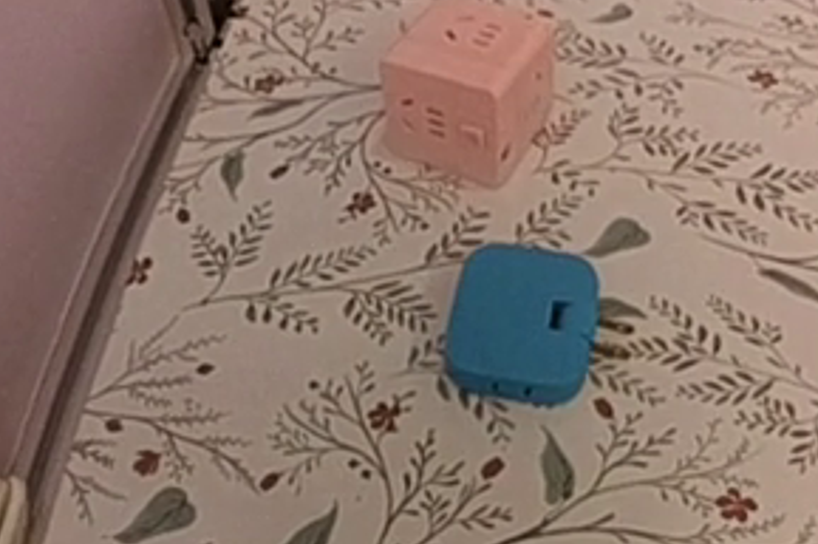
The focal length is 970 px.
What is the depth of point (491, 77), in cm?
38.9
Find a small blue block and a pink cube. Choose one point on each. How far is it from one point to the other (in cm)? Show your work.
Small blue block: pixel (527, 304), depth: about 38.1 cm
Pink cube: pixel (471, 77), depth: about 38.9 cm
Gap across the image: about 10.0 cm
Depth gap = 38.9 - 38.1 = 0.8 cm
Distance = sqrt(gap across the image^2 + depth gap^2) = sqrt(10.0^2 + 0.8^2) = 10.0 cm
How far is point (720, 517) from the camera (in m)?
0.35
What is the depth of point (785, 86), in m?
0.47
